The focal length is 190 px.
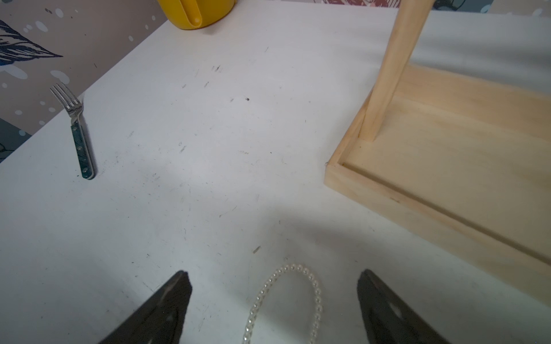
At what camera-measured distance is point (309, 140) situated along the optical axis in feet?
0.750

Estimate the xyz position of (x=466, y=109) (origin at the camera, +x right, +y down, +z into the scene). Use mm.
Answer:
(205, -60, 205)

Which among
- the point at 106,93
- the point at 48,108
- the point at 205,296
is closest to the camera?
the point at 205,296

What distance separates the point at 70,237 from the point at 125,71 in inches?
11.63

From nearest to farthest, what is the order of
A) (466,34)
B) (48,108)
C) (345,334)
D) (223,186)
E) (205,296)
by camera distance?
(345,334), (205,296), (223,186), (466,34), (48,108)

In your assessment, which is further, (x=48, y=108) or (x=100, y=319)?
(x=48, y=108)

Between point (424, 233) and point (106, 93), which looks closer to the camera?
point (424, 233)

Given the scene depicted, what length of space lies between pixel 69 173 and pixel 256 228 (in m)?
0.281

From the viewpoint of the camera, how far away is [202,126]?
269mm

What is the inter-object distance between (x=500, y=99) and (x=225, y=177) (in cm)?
28.4

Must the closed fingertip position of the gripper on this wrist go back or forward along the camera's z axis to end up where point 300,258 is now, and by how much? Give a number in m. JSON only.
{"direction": "forward", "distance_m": 0.077}

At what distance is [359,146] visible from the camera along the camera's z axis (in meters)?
0.211

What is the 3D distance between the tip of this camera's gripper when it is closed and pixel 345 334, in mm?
95

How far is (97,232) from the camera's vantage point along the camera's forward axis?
0.714ft

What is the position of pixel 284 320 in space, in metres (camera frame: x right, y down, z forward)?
(0.008, 0.111, 0.153)

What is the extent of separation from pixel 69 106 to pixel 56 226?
0.220 metres

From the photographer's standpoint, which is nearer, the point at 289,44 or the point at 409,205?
the point at 409,205

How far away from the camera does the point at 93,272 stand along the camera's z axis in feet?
0.645

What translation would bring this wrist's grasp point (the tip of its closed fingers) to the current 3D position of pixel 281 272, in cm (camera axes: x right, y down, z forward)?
(0.6, 3.3, 7.4)

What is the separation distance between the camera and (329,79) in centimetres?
27.1

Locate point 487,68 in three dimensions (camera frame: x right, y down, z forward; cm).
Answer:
(26.2, -11.6, 23.6)

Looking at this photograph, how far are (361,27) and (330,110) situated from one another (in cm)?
17.8

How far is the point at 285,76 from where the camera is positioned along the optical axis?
11.35 inches

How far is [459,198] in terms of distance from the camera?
172mm

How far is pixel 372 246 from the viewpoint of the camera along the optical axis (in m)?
0.167

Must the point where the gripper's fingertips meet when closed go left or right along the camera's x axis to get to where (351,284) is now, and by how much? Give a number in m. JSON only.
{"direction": "right", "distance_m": 0.062}

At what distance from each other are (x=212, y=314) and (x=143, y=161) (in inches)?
7.73
